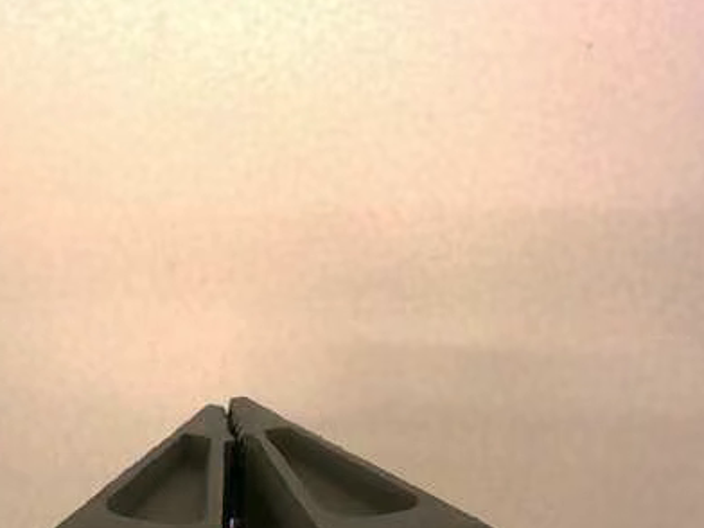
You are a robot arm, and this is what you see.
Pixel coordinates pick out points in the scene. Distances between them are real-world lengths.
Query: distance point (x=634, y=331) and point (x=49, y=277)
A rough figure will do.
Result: 0.23 m.
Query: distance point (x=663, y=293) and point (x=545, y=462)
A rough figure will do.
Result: 0.08 m.
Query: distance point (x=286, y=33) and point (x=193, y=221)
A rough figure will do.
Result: 0.09 m.
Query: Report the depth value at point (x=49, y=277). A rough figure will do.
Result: 0.31 m.
